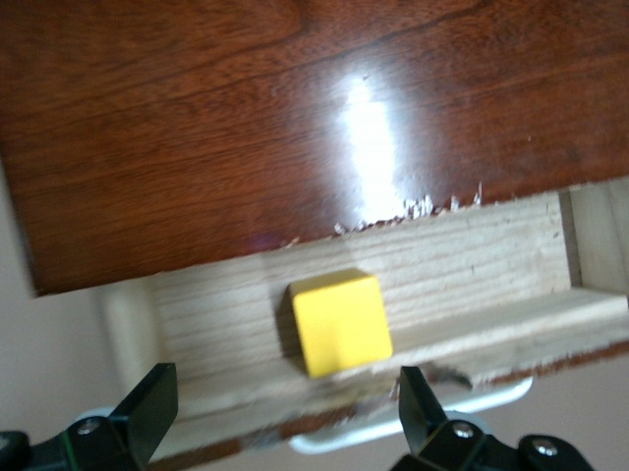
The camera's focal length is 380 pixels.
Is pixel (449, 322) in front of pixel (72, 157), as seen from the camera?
No.
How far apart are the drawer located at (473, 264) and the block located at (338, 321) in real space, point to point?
Estimated: 11.8 cm.
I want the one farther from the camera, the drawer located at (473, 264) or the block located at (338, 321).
Probably the drawer.
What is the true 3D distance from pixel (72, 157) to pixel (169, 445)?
About 15.0 cm.
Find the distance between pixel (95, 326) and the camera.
Roughly 35.7 cm from the viewpoint.
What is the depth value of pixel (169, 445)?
It's about 19.6 cm away.
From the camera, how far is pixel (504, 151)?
Roughly 18.2 cm from the viewpoint.
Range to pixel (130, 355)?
I'd say 21.4 cm.
